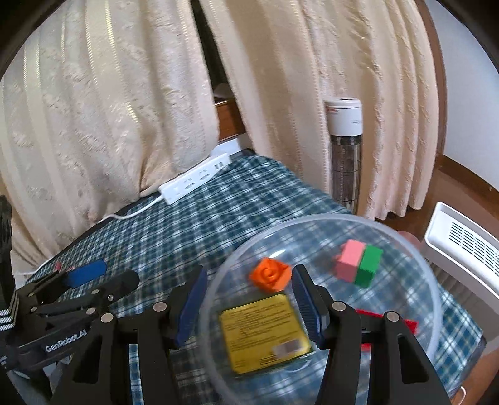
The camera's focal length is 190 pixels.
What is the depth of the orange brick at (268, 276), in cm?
19.6
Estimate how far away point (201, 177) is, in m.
0.44
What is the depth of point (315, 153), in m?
0.46
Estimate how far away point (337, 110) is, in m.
0.40
